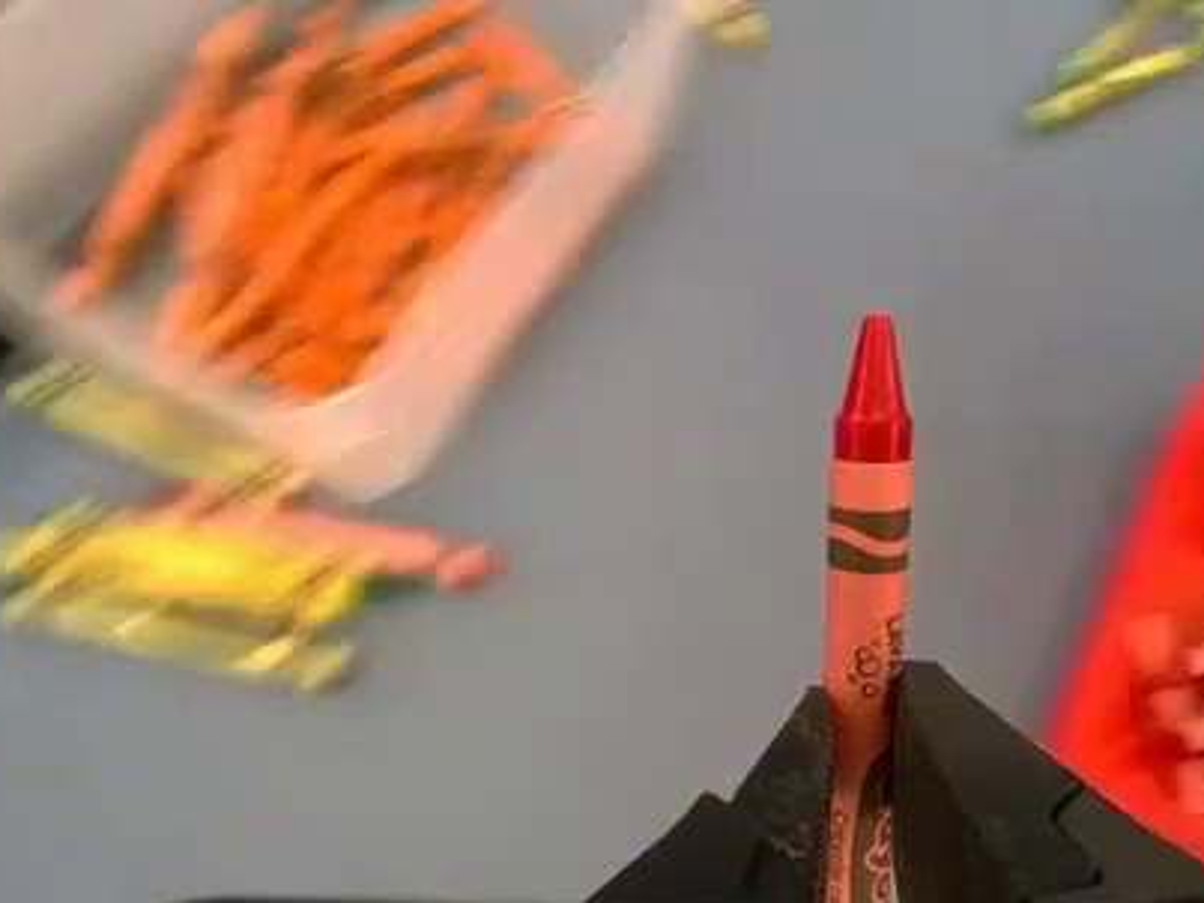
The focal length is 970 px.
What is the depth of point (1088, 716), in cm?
24.7
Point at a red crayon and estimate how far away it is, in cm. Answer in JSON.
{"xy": [873, 473], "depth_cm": 9.1}
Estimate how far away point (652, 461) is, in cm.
28.0
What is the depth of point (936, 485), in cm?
29.1
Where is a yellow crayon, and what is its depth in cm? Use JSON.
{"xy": [103, 617], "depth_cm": 23.8}
